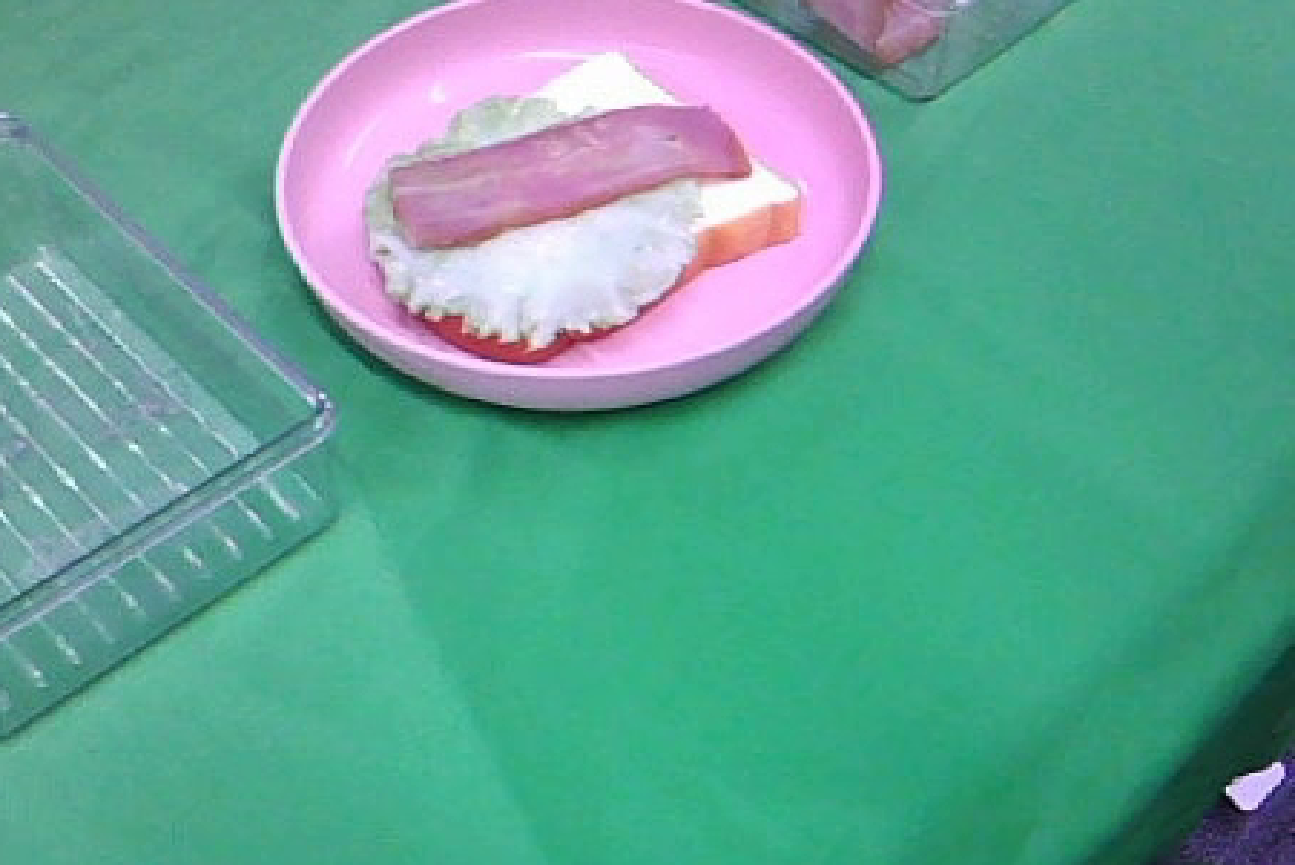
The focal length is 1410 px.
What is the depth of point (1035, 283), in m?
0.511
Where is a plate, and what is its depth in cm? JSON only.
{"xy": [455, 56], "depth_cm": 54.9}
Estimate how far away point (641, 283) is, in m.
0.473
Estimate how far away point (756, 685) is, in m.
0.413
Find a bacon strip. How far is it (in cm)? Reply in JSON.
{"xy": [564, 170], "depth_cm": 49.3}
